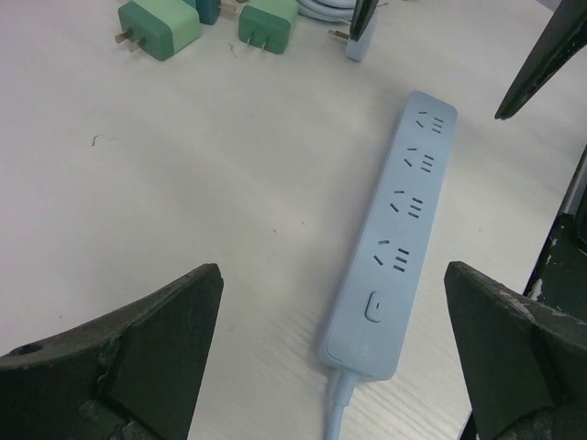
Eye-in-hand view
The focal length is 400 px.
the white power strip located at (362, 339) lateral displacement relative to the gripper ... 0.6 inches right
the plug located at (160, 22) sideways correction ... 5.1 inches left
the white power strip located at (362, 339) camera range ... 8.8 inches
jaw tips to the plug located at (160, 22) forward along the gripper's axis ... 8.7 inches
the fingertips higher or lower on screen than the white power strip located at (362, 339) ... higher
